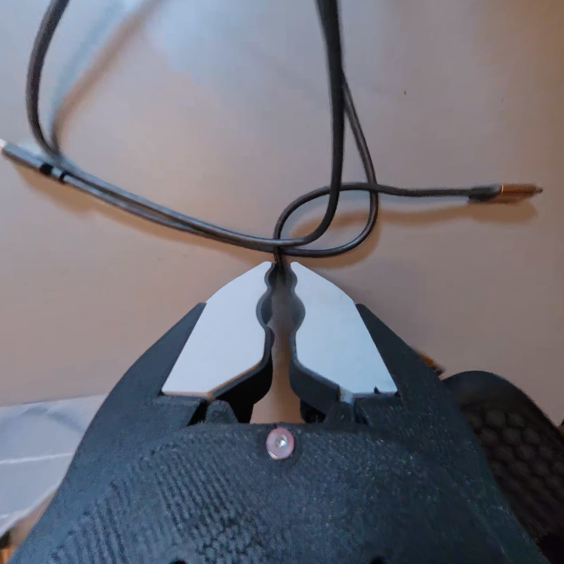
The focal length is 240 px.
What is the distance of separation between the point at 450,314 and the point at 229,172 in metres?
0.171

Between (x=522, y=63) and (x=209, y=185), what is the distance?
0.595 feet

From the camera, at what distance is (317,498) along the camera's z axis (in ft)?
0.139

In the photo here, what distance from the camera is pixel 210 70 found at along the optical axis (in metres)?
0.121

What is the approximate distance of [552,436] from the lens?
172 millimetres

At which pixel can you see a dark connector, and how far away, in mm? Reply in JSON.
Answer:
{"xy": [21, 154], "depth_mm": 118}

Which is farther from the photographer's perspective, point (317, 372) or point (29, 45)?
point (29, 45)

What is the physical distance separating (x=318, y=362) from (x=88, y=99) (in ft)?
0.556

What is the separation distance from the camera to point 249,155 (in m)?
0.132

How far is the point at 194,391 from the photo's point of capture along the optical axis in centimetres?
6.4

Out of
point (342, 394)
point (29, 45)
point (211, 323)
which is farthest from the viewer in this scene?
point (29, 45)

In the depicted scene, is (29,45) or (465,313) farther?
(465,313)

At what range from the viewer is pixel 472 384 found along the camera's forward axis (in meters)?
0.166

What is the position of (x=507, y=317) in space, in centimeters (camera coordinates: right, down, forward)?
(15.8, 2.5, 16.6)

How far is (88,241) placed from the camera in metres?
0.140

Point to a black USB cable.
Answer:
(277,255)

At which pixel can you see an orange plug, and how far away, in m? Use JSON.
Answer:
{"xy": [515, 192], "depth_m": 0.135}

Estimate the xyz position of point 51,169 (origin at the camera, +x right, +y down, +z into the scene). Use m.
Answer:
(-0.119, -0.058, 0.123)

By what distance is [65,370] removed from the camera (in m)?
0.160

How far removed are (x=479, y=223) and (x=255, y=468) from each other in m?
0.180
